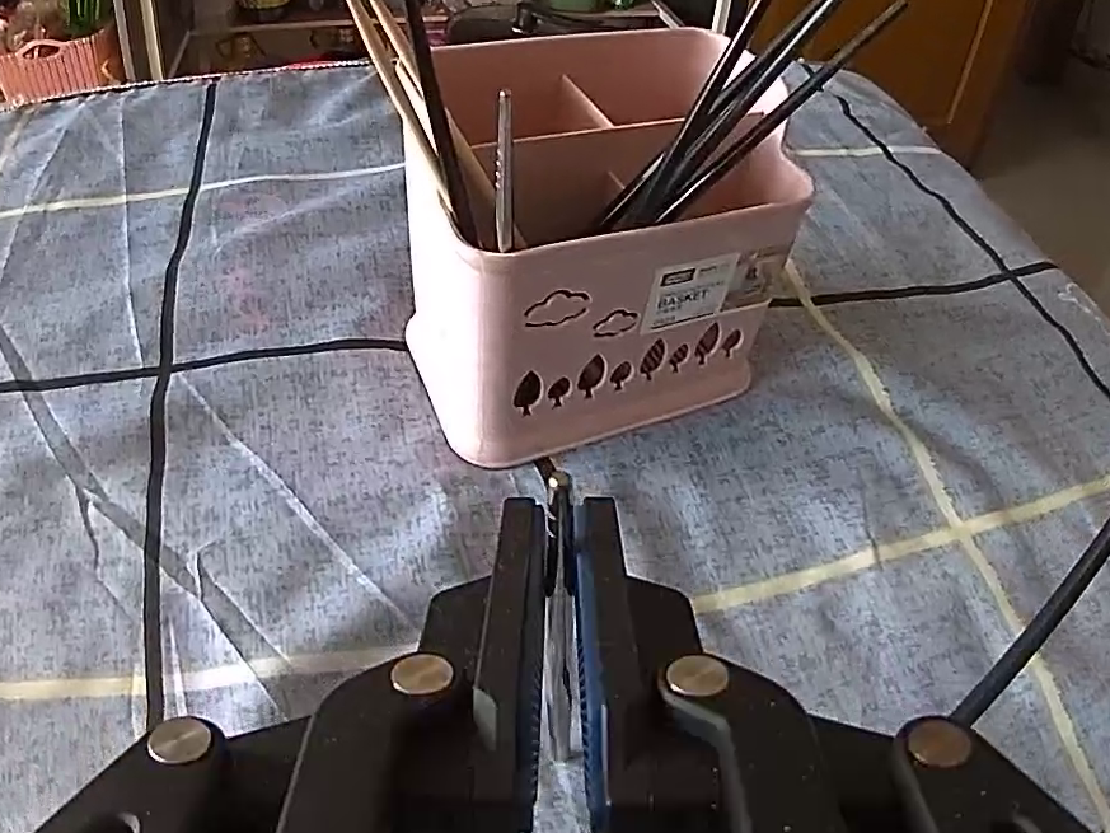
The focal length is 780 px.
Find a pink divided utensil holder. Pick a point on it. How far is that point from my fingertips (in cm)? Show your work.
Where the fingertips would meet: pixel (563, 522), depth ≈ 13.1 cm
Pink divided utensil holder: pixel (562, 342), depth ≈ 29.1 cm
Ahead = object depth - fingertip depth = 29.1 - 13.1 = 16.0 cm
Right of the fingertips ≈ -0.1 cm
Down from the fingertips ≈ -2.6 cm
Straight-line distance = √(ahead² + right² + down²) = √(16.0² + (-0.1)² + (-2.6)²) = 16.2 cm
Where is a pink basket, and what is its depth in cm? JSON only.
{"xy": [33, 73], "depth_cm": 102.2}
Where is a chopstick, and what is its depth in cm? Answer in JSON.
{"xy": [711, 177], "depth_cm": 26.3}
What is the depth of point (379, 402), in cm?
33.5
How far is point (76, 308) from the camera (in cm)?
34.8
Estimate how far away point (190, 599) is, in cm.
25.2
